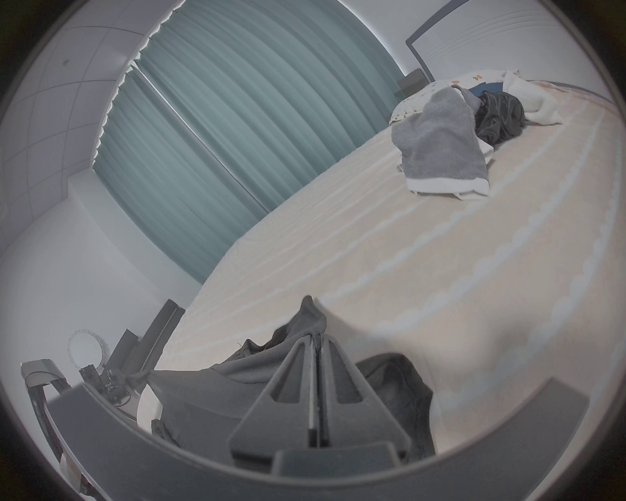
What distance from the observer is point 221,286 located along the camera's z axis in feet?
2.125

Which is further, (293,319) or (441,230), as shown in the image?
(293,319)

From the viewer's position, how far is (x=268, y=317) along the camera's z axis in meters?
0.283

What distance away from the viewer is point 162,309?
1.609 metres

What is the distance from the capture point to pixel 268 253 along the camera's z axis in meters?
0.531

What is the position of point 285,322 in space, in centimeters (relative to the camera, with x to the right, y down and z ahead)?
(-4.3, 11.0, 24.7)

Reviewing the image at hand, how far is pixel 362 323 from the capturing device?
166 millimetres

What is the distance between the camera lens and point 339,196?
475 mm

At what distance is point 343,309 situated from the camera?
0.644 feet

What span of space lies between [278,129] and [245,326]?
1.364 metres

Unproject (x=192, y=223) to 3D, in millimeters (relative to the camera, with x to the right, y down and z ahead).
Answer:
(-1354, -309, 1637)

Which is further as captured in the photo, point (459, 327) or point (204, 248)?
point (204, 248)

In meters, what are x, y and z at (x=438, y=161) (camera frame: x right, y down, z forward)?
(0.183, -0.130, 0.194)

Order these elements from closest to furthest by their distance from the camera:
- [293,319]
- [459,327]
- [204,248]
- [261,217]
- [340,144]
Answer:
[459,327]
[293,319]
[340,144]
[261,217]
[204,248]

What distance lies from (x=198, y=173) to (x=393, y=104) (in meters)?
1.806

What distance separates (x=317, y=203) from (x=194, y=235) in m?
1.827

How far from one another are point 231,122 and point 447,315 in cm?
162.8

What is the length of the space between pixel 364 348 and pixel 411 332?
0.048 meters

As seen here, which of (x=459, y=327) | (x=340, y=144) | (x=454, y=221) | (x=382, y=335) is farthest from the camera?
(x=340, y=144)

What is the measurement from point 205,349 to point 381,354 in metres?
0.435

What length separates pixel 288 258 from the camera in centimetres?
40.3

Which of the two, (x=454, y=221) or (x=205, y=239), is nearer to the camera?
(x=454, y=221)

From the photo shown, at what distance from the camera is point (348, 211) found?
0.373 metres
